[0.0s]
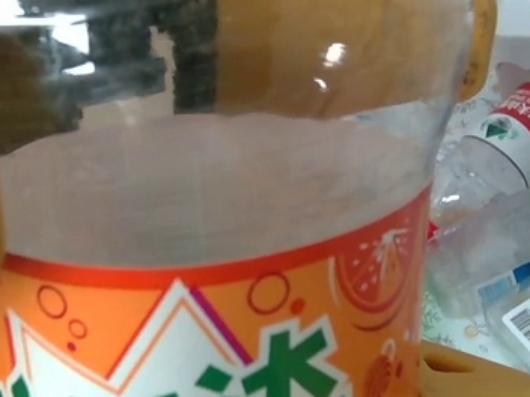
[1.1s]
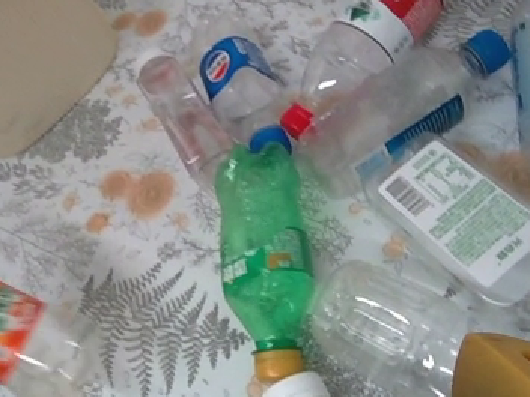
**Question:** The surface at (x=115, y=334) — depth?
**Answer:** 463 millimetres

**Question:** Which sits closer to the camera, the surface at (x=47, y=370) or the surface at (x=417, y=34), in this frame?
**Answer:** The surface at (x=47, y=370)

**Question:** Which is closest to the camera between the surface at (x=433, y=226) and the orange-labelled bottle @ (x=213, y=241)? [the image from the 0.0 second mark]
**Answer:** The orange-labelled bottle @ (x=213, y=241)

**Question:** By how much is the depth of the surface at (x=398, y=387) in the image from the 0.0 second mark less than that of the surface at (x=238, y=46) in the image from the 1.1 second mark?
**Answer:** 421 millimetres

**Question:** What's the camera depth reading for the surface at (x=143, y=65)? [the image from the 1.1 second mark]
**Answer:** 523 millimetres

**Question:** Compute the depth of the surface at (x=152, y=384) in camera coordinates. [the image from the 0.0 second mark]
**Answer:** 51 millimetres

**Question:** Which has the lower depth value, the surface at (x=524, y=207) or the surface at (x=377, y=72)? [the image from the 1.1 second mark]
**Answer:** The surface at (x=524, y=207)

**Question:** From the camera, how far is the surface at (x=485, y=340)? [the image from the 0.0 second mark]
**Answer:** 431 millimetres

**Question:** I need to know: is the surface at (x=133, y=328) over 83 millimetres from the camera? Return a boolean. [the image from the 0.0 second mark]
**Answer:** False

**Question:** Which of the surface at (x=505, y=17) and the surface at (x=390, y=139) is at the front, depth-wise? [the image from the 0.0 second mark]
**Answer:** The surface at (x=390, y=139)

